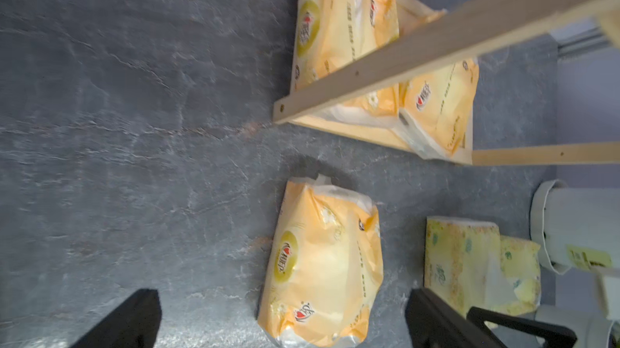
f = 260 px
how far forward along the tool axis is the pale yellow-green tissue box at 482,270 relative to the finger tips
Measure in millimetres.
162
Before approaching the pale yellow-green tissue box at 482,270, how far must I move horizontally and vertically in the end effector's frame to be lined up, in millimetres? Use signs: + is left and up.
-248, -174
